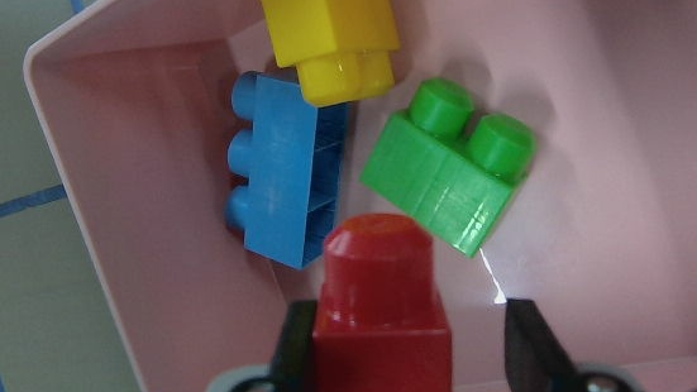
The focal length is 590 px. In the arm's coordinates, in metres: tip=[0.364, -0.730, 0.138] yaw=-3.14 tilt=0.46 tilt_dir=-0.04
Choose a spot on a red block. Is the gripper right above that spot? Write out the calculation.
Red block: at (382, 334)
Spot straight below the gripper: (410, 331)
Offset right in the picture ≈ 0.005 m (as if seen from straight overhead; perspective puts the point's pixel left of the landing spot)
Offset up in the picture ≈ 0.013 m
Picture right, in the arm's axes = (cos(yaw), sin(yaw)) = (cos(-3.14), sin(-3.14)) = (-1.000, -0.002)
Picture up, in the arm's axes = (-sin(yaw), cos(yaw)) = (0.002, -1.000)
Move = offset right × picture right + offset up × picture up = 0.005 × (-1.000, -0.002) + 0.013 × (0.002, -1.000) = (-0.005, -0.013) m
Goal = tip + move = (0.364, -0.730) + (-0.005, -0.013) = (0.359, -0.743) m
Length of the move = √((-0.005)² + (-0.013)²) = 0.014 m
Lined up (within 0.02 m)? 0.014 < 0.02, so yes
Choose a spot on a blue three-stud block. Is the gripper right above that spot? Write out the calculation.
Blue three-stud block: at (290, 154)
Spot straight below the gripper: (410, 331)
Offset right in the picture ≈ -0.105 m
Offset up in the picture ≈ 0.029 m
Picture right, in the arm's axes = (cos(yaw), sin(yaw)) = (cos(-3.14), sin(-3.14)) = (-1.000, -0.002)
Picture up, in the arm's axes = (-sin(yaw), cos(yaw)) = (0.002, -1.000)
Move = offset right × picture right + offset up × picture up = -0.105 × (-1.000, -0.002) + 0.029 × (0.002, -1.000) = (0.105, -0.029) m
Goal = tip + move = (0.364, -0.730) + (0.105, -0.029) = (0.469, -0.759) m
Length of the move = √(0.105² + (-0.029)²) = 0.109 m
Lined up (within 0.02 m)? 0.109 ≥ 0.02, so no
